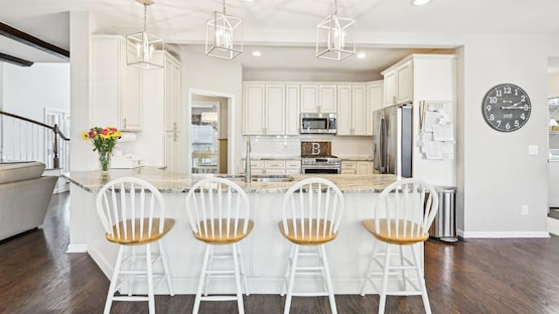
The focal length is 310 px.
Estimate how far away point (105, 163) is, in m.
3.135
